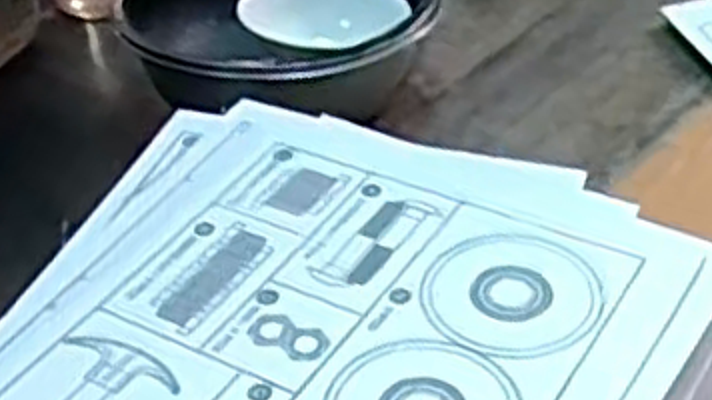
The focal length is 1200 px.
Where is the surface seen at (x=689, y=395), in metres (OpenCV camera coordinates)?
(0.134, 0.079, 0.488)

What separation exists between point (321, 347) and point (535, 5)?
638 millimetres

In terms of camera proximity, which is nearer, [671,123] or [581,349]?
[581,349]

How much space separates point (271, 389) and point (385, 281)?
7.6 cm

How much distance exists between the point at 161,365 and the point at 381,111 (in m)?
0.48

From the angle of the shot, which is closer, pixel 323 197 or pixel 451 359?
pixel 451 359

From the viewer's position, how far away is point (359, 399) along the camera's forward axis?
0.46 meters

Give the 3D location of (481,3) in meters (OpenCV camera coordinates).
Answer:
(0.112, -0.176, 1.063)

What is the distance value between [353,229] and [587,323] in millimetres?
118

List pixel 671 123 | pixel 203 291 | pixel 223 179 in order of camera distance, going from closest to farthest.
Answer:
pixel 203 291 → pixel 223 179 → pixel 671 123

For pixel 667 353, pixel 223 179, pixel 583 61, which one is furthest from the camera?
pixel 583 61

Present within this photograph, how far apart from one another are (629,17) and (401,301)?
0.59 metres

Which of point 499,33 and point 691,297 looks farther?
point 499,33

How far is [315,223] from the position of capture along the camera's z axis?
554 millimetres

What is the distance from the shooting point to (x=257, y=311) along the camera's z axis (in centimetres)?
50.8

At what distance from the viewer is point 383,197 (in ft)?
1.84

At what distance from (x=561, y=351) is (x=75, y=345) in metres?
0.20

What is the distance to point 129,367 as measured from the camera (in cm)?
48.8

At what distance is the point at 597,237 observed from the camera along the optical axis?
21.04 inches

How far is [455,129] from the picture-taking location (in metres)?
0.91

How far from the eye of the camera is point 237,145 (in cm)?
61.7

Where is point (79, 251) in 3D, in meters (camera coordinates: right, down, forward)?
(-0.132, 0.024, 0.570)

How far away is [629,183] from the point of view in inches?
32.29
